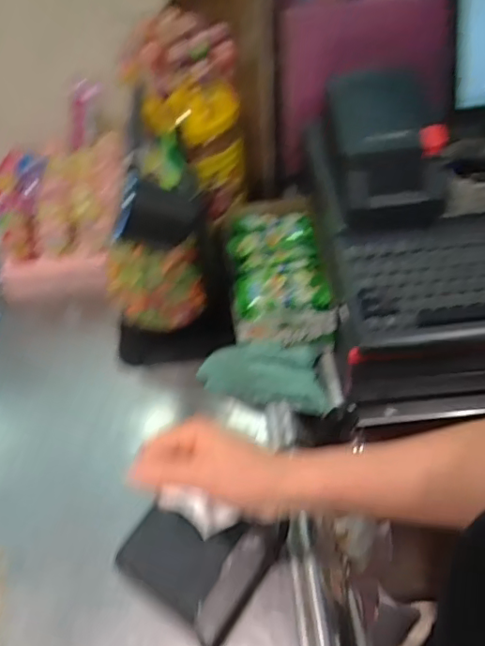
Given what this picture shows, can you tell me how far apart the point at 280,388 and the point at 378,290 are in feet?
0.546

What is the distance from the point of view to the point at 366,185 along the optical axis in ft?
2.222

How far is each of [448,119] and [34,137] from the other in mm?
648

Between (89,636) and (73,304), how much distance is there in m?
0.468

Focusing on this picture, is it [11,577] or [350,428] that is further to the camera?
[350,428]

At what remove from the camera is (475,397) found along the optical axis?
28.20 inches

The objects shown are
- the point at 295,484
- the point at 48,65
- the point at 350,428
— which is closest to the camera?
the point at 295,484

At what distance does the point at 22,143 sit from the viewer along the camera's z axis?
0.968m

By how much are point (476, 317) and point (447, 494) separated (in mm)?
272

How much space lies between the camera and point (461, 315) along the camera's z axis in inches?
24.96

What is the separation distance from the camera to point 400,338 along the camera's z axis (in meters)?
0.629

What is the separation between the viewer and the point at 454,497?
421mm

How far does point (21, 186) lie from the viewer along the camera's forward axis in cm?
86.4

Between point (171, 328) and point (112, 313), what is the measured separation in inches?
4.54

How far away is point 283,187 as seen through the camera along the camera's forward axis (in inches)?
39.80

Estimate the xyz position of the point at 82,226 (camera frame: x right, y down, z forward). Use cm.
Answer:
(-23.1, -13.9, 84.2)

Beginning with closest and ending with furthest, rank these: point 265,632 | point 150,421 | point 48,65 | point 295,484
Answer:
point 295,484
point 265,632
point 150,421
point 48,65

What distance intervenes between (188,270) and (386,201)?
0.252 metres

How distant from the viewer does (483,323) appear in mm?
632

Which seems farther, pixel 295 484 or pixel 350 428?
pixel 350 428

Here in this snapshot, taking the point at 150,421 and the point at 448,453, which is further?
the point at 150,421

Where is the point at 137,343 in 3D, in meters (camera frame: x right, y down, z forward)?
(-0.142, 0.028, 0.786)

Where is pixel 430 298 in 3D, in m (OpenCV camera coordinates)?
(0.210, -0.027, 0.650)
